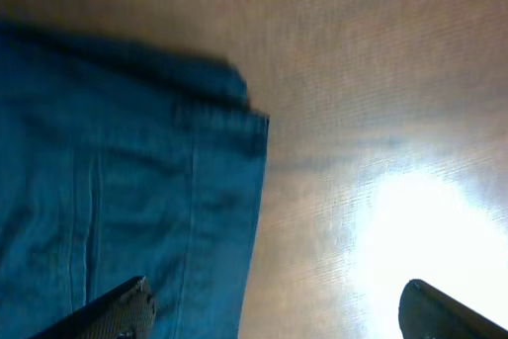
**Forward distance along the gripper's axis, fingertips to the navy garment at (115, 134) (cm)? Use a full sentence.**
The forward distance from the fingertips along the gripper's axis to the navy garment at (115, 134) is 12.2 cm.

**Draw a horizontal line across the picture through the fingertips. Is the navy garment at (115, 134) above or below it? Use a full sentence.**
The navy garment at (115, 134) appears above the fingertips in the picture.

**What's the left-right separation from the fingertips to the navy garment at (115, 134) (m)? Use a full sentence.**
The left/right gap between the gripper fingers and the navy garment at (115, 134) measures 0.102 m left.

